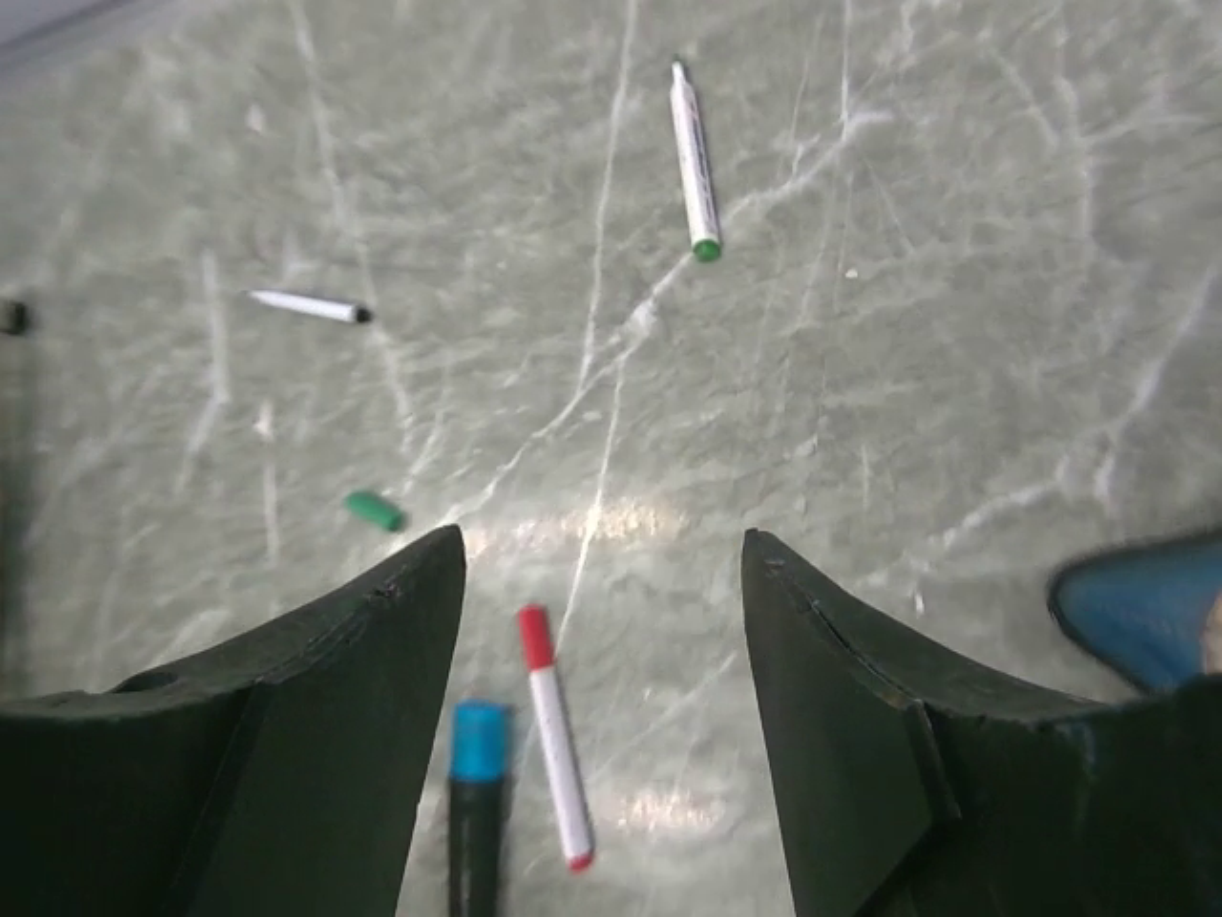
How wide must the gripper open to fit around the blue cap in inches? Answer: roughly 1.1 inches
